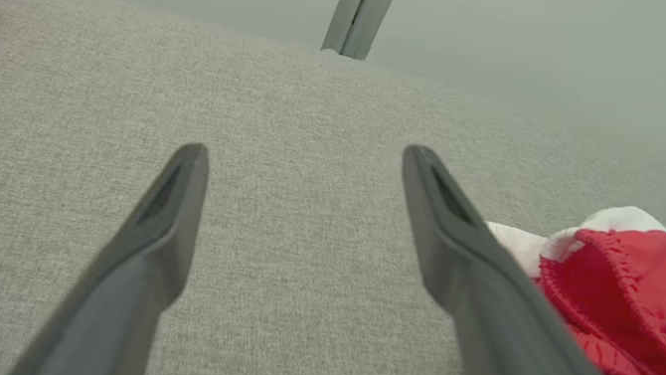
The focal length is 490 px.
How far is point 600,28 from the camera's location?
0.78m

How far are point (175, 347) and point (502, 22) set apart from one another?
0.72 metres

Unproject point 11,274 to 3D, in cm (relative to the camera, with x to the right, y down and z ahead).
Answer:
(-12.1, 3.3, 17.5)

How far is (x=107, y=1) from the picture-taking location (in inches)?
14.37

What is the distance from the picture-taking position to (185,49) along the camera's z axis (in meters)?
0.34

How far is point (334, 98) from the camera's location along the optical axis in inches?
13.88

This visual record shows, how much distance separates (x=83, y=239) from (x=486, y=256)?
17.2 centimetres

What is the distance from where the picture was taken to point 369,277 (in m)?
0.24

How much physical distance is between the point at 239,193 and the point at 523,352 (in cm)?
19.3

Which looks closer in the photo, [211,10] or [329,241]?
[329,241]

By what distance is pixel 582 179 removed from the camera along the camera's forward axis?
1.280 ft

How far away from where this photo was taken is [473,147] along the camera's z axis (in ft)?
1.21

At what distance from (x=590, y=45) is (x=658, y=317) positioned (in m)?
0.71

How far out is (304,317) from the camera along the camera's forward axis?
0.21 meters

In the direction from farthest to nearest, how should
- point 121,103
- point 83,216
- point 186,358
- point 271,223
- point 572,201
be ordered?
1. point 572,201
2. point 121,103
3. point 271,223
4. point 83,216
5. point 186,358

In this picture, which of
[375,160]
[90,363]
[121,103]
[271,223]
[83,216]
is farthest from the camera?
[375,160]

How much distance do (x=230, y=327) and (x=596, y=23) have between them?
2.634ft

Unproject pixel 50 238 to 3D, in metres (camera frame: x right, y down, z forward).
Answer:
(-0.115, 0.021, 0.191)

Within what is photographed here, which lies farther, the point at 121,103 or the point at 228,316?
the point at 121,103

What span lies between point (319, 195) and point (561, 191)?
0.645 feet

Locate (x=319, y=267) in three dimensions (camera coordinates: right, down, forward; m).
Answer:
(-0.006, 0.037, 0.231)

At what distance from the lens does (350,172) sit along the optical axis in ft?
0.95

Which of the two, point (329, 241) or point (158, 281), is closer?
point (158, 281)
